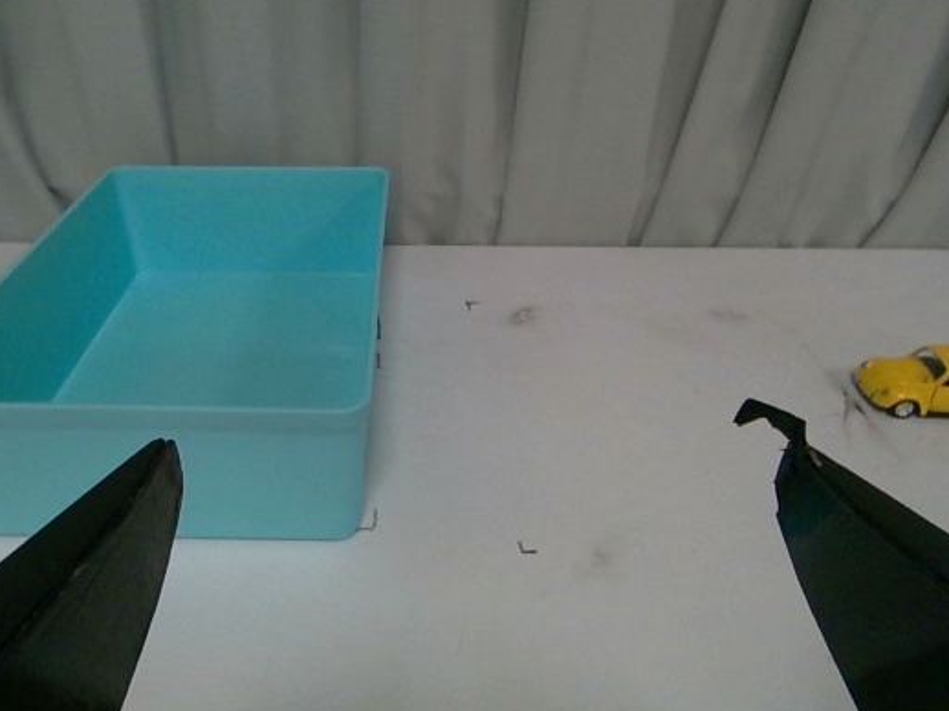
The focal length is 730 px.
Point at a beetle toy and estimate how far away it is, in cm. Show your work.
Position in the image: (931, 380)
Endpoints: (918, 349), (918, 416)
Apparent size = 416 - 349 = 67 px
Physical size ≈ 4.6 cm
Distance = focal length × physical size / apparent size = 730 × 4.6 / 67 = 50.1 cm
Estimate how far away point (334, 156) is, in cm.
63.7
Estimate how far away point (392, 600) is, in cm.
37.9
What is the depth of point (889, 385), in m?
0.490
